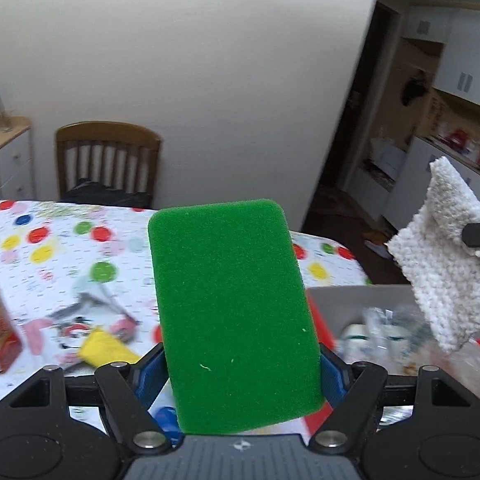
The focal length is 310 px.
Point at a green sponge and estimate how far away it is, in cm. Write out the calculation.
Pixel: (240, 342)
Edges: (161, 327), (307, 303)
Size in pixels = sqrt((307 - 161)^2 + (327 - 303)^2) = 148 px
True size ≈ 6.1 cm
Depth = focal length * true size / size in pixels = 310 * 6.1 / 148 = 12.8 cm
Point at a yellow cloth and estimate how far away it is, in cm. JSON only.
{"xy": [100, 348], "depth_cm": 30.5}
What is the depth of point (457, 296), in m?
0.200
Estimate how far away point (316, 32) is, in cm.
90.9
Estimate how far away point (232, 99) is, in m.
1.062
